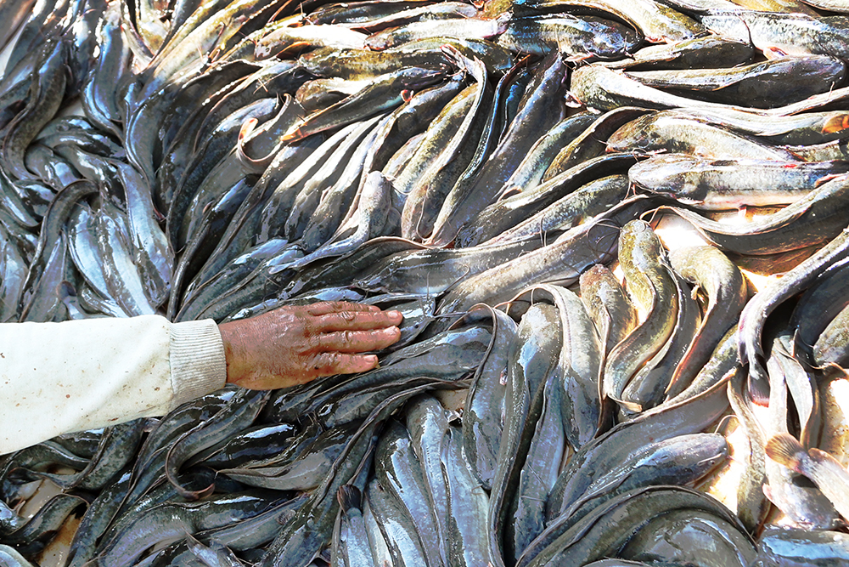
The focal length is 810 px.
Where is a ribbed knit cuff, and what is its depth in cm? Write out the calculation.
Location: (196, 360)
Edges: (193, 399), (199, 320)
Span in the image = sqrt((199 - 193)^2 + (399 - 320)^2) = 79 px
Physical span: about 8.2 cm
Depth = focal length * physical span / span in the image = 810 * 8.2 / 79 = 84.1 cm
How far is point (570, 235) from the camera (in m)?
0.837
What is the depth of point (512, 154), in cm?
91.7
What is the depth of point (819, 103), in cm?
76.5
